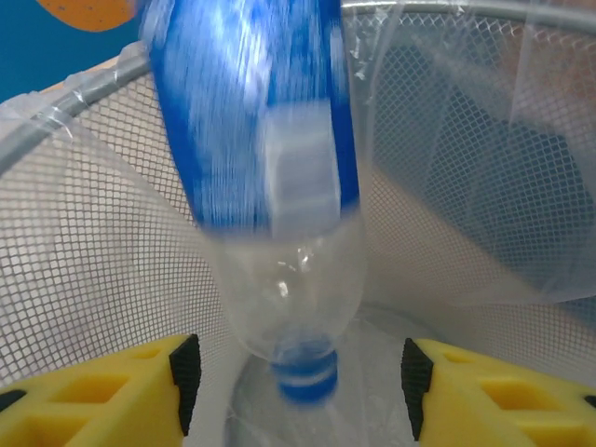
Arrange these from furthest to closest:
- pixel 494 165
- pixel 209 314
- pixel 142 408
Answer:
pixel 209 314
pixel 494 165
pixel 142 408

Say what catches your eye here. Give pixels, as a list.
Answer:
- blue-labelled bottle [270, 168]

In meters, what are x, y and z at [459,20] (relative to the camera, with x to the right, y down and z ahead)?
(0.062, -0.077, 0.138)

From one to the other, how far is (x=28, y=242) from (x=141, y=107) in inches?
2.60

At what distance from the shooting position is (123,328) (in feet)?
0.579

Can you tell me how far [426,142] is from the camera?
183 millimetres

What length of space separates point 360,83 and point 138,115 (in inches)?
3.92

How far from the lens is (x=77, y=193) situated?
14.1cm

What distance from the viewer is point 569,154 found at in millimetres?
140

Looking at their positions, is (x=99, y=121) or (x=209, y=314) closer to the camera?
(x=99, y=121)

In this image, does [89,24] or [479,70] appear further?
[89,24]

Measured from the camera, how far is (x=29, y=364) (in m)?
0.132

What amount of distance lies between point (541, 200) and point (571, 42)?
6.5 cm

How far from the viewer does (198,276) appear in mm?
212

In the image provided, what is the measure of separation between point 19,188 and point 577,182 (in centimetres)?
20.7

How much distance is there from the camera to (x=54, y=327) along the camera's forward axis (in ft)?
0.464

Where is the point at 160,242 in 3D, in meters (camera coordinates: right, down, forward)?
(-0.067, 0.009, 0.182)

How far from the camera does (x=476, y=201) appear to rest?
189mm
